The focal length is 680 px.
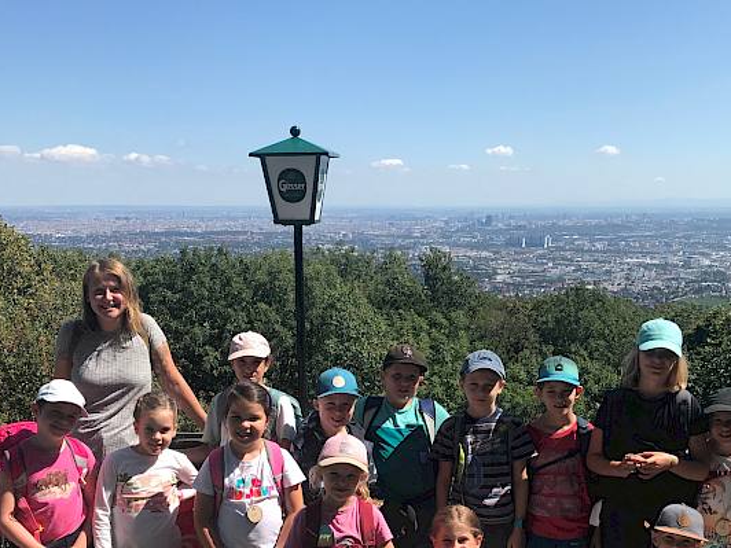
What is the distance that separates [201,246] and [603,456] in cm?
4206

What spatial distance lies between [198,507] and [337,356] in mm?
34443

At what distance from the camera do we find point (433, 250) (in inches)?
2127

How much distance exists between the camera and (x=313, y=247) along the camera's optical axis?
206 ft

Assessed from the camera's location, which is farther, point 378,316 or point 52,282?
point 378,316

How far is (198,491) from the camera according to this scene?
2682mm

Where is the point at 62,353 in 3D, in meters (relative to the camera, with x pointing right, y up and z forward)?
(-1.34, -0.35, 3.03)

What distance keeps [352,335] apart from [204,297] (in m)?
8.50

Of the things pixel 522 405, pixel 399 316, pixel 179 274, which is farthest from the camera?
pixel 399 316

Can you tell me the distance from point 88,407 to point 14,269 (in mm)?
34249

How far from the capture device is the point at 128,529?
2754 millimetres

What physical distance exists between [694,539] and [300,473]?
4.92ft

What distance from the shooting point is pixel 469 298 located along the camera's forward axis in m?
51.6

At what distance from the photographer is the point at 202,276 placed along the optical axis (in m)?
38.7

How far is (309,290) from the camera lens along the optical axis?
4019 centimetres

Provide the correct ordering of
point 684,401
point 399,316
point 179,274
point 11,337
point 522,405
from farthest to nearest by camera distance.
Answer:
point 399,316
point 179,274
point 522,405
point 11,337
point 684,401

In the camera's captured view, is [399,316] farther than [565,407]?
Yes

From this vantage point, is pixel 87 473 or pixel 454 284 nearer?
pixel 87 473

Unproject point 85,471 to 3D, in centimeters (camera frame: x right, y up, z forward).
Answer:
(-113, -80, 277)

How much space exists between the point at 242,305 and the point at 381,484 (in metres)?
36.2

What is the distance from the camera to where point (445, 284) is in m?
52.3

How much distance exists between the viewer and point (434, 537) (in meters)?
2.62

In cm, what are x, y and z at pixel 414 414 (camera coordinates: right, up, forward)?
(21, -62, 300)
